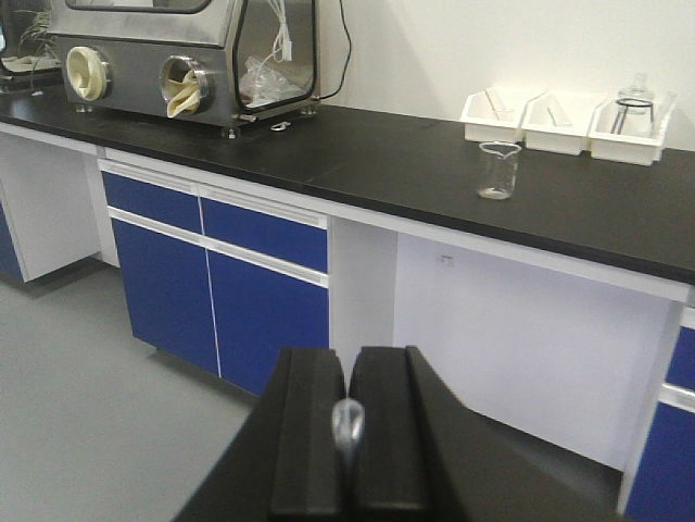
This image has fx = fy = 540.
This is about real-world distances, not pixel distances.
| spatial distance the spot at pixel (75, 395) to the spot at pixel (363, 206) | 117.7 centimetres |
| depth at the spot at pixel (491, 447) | 8.0 centimetres |
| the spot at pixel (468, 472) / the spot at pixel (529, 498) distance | 0.8 centimetres |
